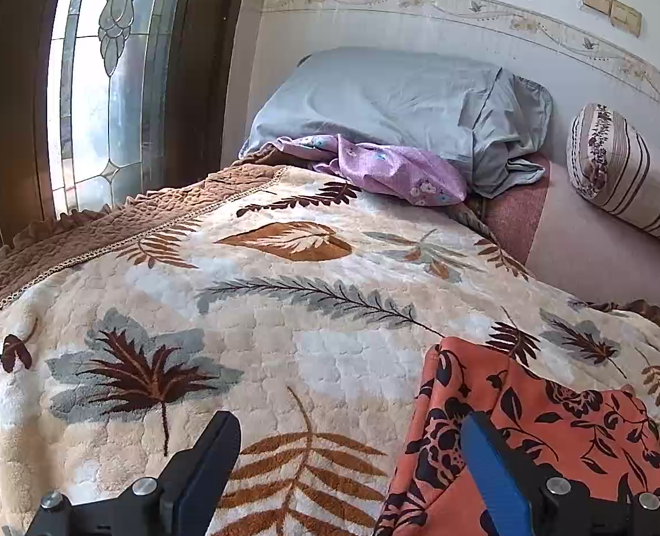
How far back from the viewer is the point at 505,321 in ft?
1.204

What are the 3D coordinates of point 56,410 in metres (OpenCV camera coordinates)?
(-0.199, 0.090, 0.177)

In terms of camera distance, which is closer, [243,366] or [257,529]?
[257,529]

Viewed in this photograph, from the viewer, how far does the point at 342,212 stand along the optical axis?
0.562 metres

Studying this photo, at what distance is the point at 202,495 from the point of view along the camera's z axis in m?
0.069

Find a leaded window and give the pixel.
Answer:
[111,75]

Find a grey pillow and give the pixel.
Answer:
(395, 98)

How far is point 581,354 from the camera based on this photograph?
337 mm

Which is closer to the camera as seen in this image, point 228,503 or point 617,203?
point 228,503

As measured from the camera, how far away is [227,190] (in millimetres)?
557

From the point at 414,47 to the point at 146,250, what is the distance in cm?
90.5

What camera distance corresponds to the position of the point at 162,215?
464 millimetres

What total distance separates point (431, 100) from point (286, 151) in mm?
350

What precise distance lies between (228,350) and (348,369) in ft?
0.311

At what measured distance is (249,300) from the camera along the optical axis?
12.57 inches

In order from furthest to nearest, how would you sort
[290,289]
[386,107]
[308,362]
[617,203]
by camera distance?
[386,107], [617,203], [290,289], [308,362]

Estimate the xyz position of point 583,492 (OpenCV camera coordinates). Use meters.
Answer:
(0.062, 0.052, 0.055)

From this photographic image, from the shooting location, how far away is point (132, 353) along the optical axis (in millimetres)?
237

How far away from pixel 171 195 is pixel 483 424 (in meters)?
0.560

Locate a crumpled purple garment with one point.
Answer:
(390,166)
